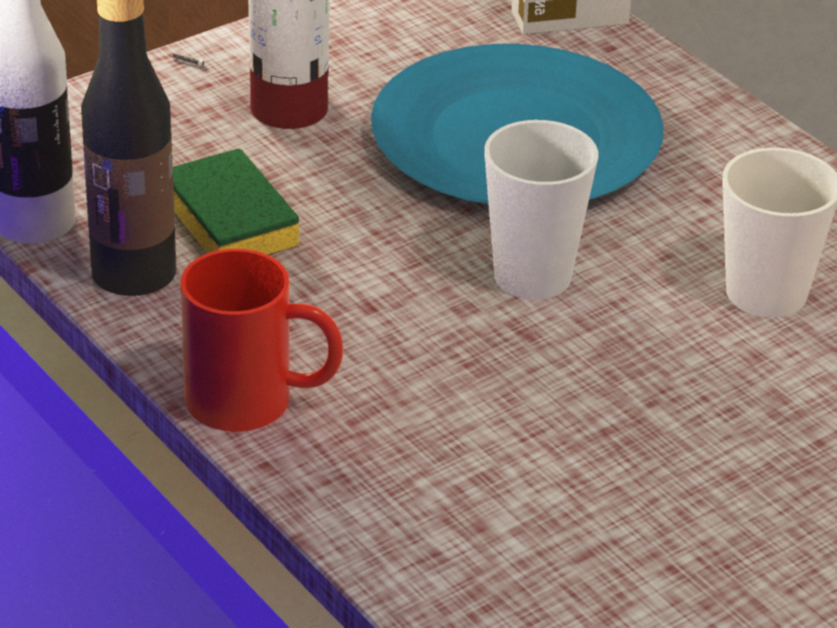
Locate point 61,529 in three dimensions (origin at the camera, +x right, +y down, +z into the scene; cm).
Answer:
(-18.9, 11.5, 137.3)

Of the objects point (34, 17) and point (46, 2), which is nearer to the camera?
point (34, 17)

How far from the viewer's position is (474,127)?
1973mm

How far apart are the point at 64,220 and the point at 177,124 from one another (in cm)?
16.0

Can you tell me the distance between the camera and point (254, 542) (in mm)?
2647

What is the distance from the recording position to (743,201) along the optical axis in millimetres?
1747

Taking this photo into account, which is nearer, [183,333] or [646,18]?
[183,333]

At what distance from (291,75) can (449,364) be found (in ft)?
1.01

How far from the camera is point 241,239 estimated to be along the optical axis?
1.82m

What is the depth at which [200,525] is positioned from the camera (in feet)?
8.74

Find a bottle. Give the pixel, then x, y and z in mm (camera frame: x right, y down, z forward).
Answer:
[128,160], at (-194, -103, 1732)

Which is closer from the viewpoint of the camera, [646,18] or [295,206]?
[295,206]

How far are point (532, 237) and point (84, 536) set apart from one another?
20.50 inches

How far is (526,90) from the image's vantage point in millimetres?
2016

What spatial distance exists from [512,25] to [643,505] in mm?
579

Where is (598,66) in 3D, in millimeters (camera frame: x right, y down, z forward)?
(141, -193, 2024)

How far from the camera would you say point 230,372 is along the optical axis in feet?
5.45

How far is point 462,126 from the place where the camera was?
1973 mm
